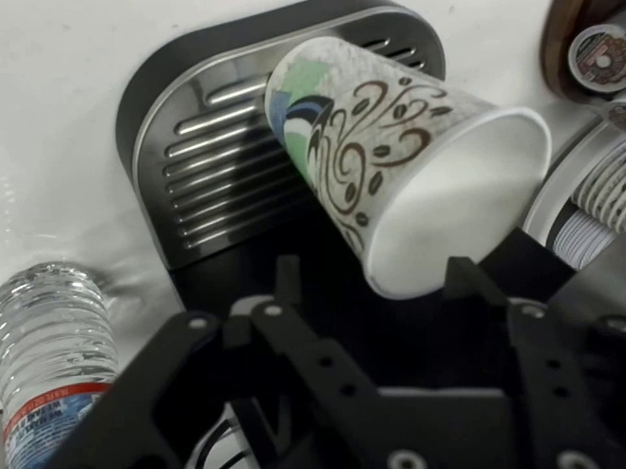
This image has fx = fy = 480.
> From this vantage point, how far off is the surface at (193,109)? Roughly is fine.
Approximately 23 centimetres.
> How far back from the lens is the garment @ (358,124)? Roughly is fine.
The camera can't see the garment from here.
> Distance of the surface at (283,178) relative to the surface at (176,87)? Roughly is fine.
Approximately 9 centimetres.
> Depth of the tray @ (216,149) from the viewer? Roughly is fine.
Approximately 25 centimetres.
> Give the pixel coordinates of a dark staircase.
This photo doesn't show any dark staircase.
